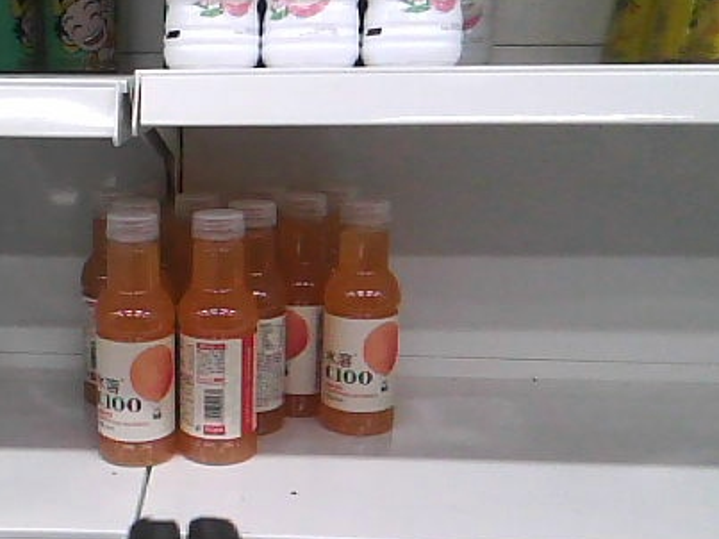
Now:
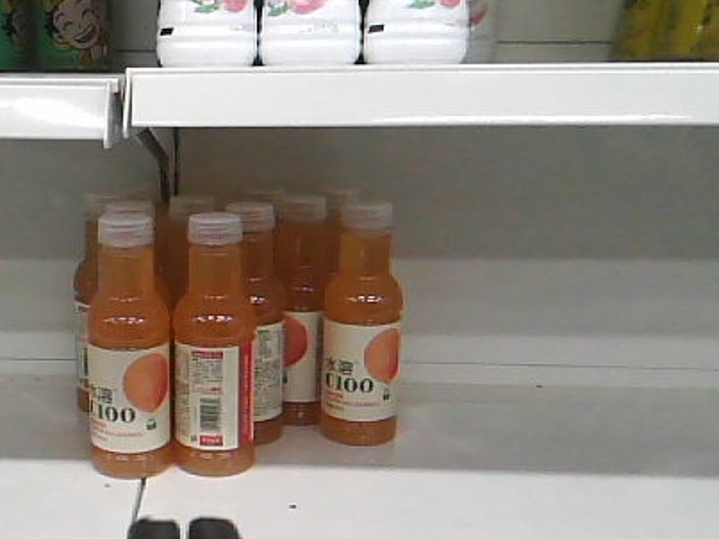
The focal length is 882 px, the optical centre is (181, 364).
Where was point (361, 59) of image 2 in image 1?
[360, 61]
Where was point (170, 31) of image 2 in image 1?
[176, 34]
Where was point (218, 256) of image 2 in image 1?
[221, 251]
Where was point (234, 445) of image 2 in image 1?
[237, 434]
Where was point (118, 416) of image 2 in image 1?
[125, 406]
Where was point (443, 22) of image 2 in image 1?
[438, 25]
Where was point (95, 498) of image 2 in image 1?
[102, 485]
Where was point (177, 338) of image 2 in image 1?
[182, 330]
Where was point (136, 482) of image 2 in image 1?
[142, 470]
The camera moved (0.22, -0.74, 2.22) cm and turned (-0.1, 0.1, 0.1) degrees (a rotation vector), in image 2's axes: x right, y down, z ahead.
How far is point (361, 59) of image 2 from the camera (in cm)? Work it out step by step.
Same point in image 1: (360, 61)
Lens distortion: small
With the camera's turn undone = (360, 61) rotated by (0.1, -0.1, -0.1) degrees = (358, 59)
Parallax in x = 358 - 361 = -3 px, too small to triangulate
Depth by eye ≈ 56.1 cm
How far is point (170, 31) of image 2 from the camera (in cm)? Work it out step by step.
Same point in image 1: (176, 34)
Lens distortion: small
With the camera's turn undone = (176, 34) rotated by (0.1, -0.1, -0.1) degrees = (174, 32)
Parallax in x = 174 - 170 = 4 px, too small to triangulate
Depth by eye ≈ 54.7 cm
